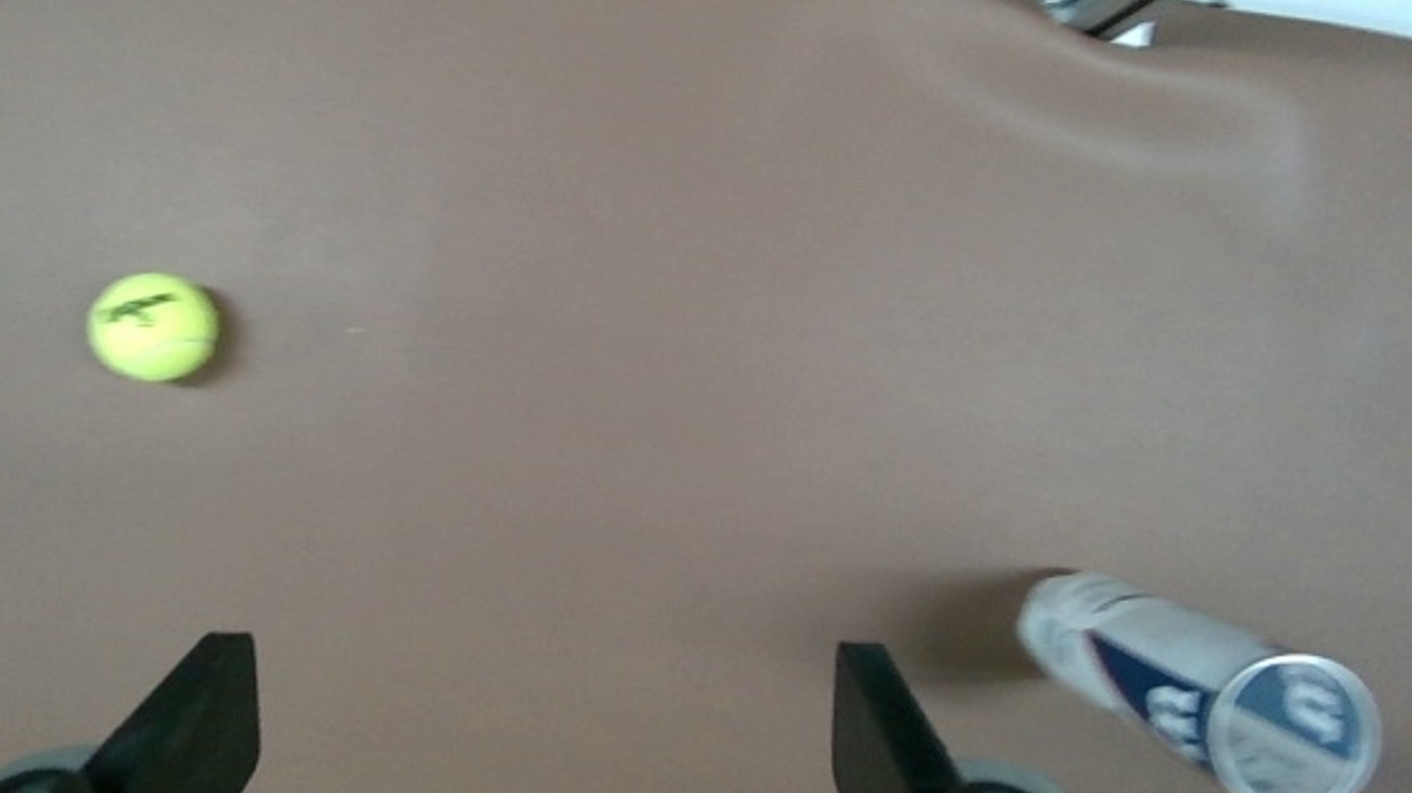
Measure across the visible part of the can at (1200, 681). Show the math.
Actual size: about 7.3 cm
Opposite edges: (1175, 750), (1223, 622)
Size in pixels = sqrt((1223 - 1175)^2 + (750 - 622)^2) = 137 px
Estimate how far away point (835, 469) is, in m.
0.669
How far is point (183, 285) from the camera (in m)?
0.624
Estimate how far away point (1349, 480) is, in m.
0.680
